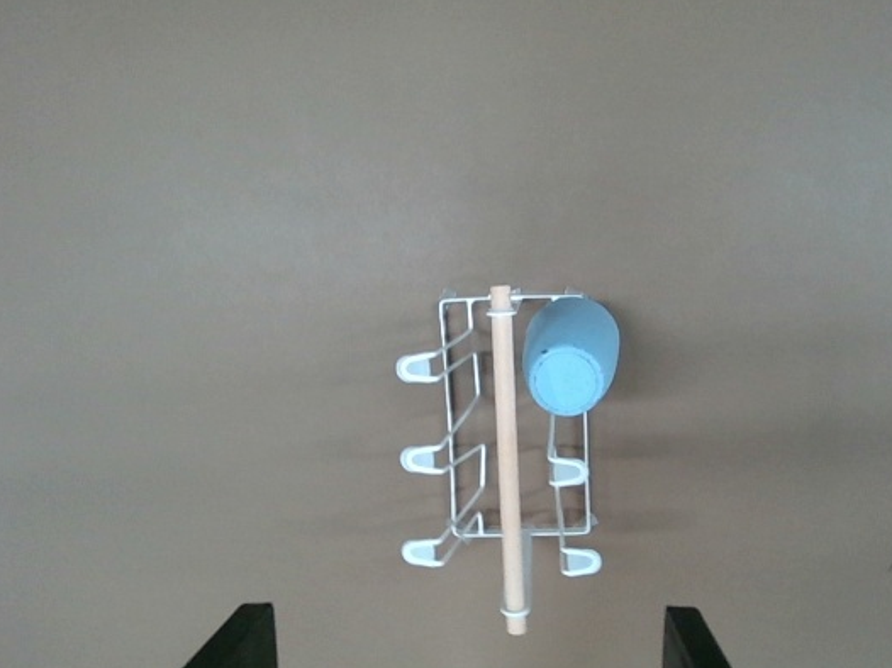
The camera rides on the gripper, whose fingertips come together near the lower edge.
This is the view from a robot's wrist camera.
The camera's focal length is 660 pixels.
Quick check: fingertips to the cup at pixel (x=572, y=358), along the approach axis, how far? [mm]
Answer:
The cup at pixel (x=572, y=358) is 293 mm ahead.
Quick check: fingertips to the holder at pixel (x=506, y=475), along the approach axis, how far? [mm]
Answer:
The holder at pixel (x=506, y=475) is 292 mm ahead.
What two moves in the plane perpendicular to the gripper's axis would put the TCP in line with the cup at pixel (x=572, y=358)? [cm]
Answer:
It's 5.2 cm to the right and 6.3 cm up.
